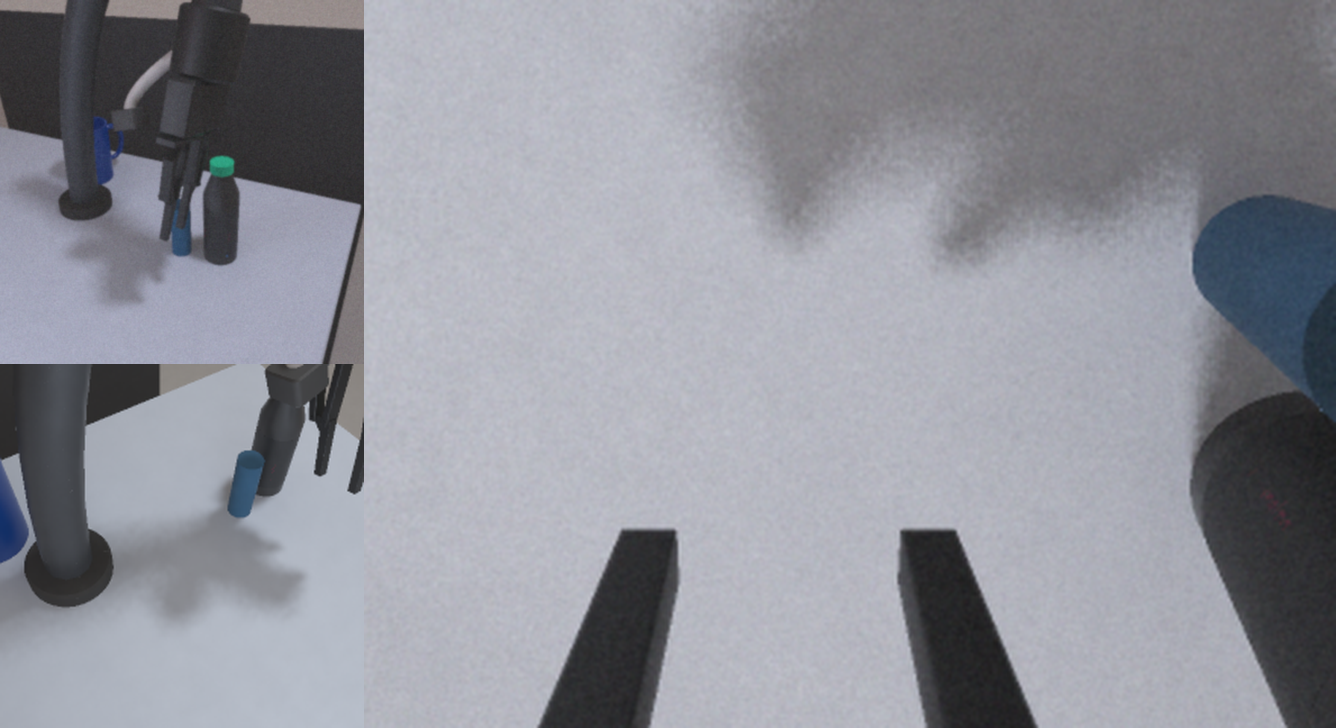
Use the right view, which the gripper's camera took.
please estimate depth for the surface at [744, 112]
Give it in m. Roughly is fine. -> It's about 0.21 m away.
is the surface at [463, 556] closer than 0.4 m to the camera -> Yes
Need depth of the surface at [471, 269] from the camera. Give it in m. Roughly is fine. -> I'd estimate 0.23 m.
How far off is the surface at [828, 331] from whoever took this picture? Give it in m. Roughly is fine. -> Roughly 0.22 m.
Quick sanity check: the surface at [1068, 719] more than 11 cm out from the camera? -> Yes
